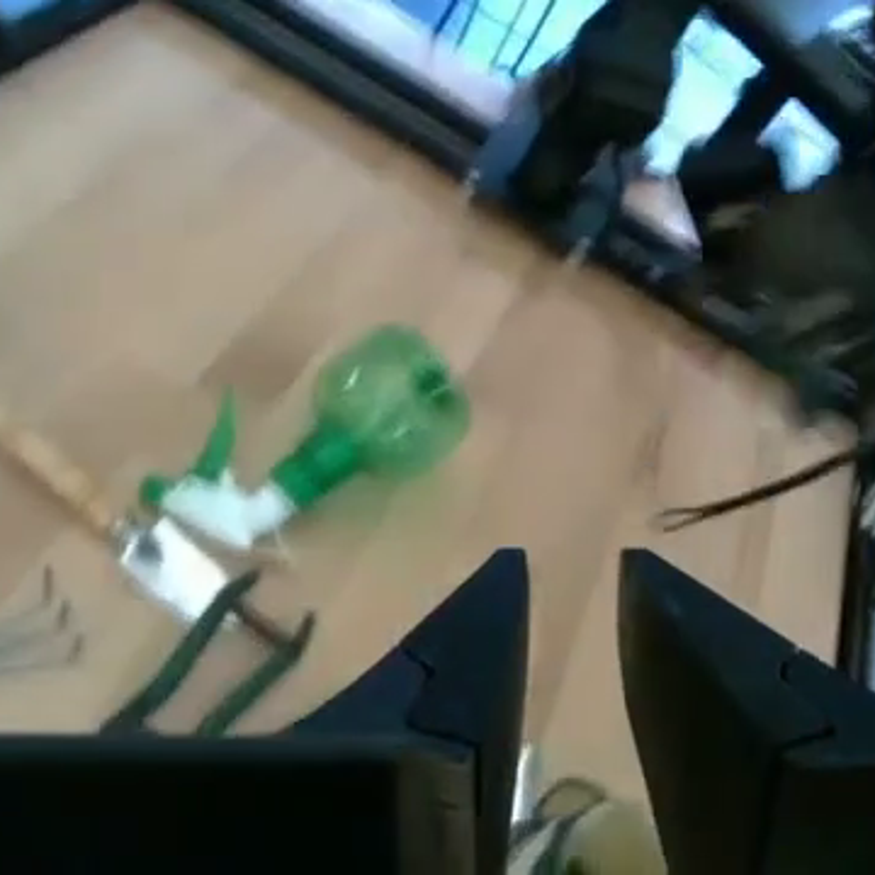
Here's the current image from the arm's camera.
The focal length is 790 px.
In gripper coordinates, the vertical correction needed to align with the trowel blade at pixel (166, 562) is 14.4 centimeters down.
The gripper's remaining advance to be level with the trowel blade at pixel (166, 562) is 27.1 centimeters.
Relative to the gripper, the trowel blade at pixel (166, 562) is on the left.
